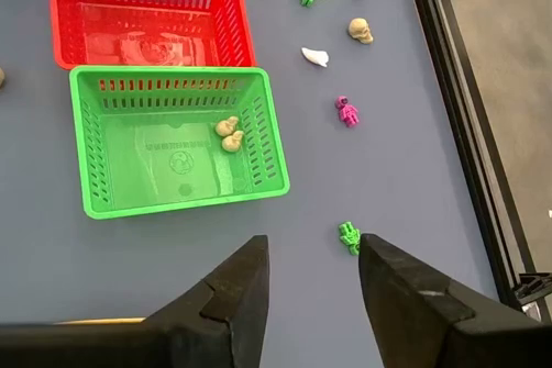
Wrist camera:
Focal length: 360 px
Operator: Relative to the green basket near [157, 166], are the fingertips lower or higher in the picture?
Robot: lower
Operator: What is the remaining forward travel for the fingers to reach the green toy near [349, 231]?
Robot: 23.2 cm
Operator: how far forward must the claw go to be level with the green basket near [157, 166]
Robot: 20.9 cm
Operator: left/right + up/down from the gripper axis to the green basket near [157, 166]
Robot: left: 11.8 cm / down: 2.9 cm
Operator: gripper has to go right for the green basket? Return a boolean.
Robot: false
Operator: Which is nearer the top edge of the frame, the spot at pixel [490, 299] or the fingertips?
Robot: the fingertips
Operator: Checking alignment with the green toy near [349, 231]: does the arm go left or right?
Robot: right
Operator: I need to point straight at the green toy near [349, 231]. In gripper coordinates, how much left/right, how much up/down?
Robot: right: 5.9 cm / down: 10.3 cm
